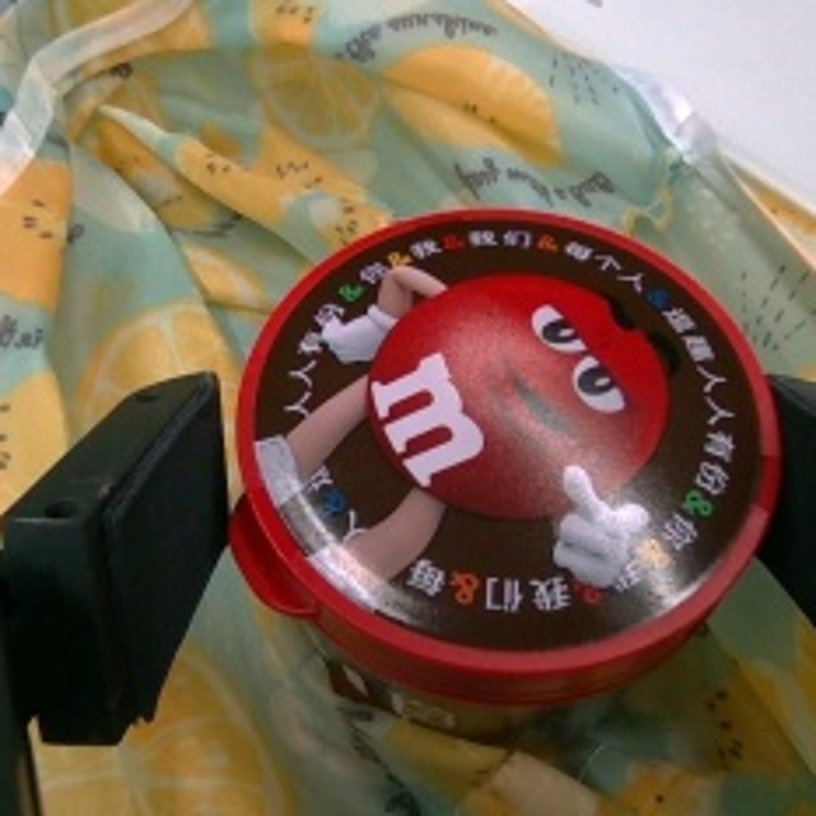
width across the round candy tin seen at (x=509, y=450) (m): 0.052
camera range to the round candy tin seen at (x=509, y=450) (m): 0.073
range to the lemon-print cloth seen at (x=190, y=124) (m): 0.186
